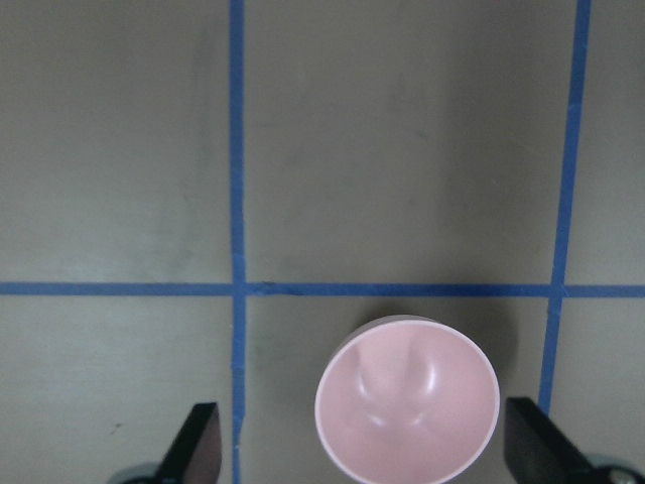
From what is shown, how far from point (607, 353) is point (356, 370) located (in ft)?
0.634

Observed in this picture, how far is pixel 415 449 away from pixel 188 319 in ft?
0.628

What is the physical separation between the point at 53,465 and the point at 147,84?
29.8 cm

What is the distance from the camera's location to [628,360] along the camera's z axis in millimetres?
359

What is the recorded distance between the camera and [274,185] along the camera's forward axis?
333mm

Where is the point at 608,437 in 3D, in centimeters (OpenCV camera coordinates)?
(22.5, 15.3, 36.8)

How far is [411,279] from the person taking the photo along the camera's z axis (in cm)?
34.6

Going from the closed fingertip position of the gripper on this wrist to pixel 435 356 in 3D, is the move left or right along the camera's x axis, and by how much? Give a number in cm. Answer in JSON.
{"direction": "right", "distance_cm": 7.0}

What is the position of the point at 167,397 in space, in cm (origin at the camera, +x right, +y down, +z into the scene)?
(-11.9, 11.7, 35.6)

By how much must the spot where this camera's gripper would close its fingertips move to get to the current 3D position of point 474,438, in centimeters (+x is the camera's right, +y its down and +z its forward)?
(9.1, 7.5, 15.9)

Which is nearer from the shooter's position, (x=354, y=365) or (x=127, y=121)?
(x=127, y=121)

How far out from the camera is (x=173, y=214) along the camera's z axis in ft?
1.099

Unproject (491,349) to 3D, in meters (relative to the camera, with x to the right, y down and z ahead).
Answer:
(0.128, 0.081, 0.357)

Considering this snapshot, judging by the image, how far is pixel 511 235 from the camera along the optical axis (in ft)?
1.123

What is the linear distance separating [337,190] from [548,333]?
0.194 m

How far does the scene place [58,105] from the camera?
0.322 meters

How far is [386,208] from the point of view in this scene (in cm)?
33.8

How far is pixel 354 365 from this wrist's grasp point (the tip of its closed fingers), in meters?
0.196

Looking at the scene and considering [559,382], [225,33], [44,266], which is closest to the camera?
[225,33]

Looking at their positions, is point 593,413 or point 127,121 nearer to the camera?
point 127,121

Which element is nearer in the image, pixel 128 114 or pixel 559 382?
pixel 128 114

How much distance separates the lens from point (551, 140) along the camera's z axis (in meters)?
0.332

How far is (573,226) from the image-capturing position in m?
0.342

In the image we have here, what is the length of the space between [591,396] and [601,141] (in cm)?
19.5

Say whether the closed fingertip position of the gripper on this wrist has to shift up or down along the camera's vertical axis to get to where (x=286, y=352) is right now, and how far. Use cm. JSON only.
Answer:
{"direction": "down", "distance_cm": 2.4}

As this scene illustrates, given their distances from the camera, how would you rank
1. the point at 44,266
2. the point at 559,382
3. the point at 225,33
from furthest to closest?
the point at 559,382, the point at 44,266, the point at 225,33

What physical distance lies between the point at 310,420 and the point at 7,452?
0.236 m
